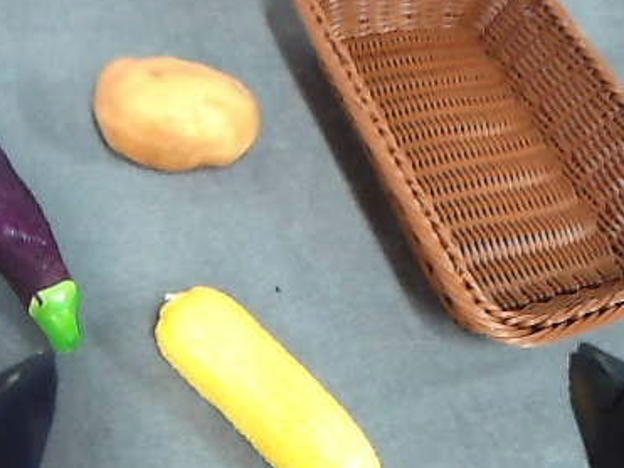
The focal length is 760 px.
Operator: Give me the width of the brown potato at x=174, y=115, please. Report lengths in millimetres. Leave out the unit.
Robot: 61
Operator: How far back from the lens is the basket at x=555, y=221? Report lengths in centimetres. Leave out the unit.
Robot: 49.2
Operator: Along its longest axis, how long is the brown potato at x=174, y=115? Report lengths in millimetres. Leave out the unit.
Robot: 90
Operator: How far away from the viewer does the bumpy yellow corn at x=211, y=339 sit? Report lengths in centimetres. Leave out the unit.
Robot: 35.0
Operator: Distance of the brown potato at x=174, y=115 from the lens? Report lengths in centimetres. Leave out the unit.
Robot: 40.9
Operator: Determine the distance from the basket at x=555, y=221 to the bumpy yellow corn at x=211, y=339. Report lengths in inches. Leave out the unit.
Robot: 10.0
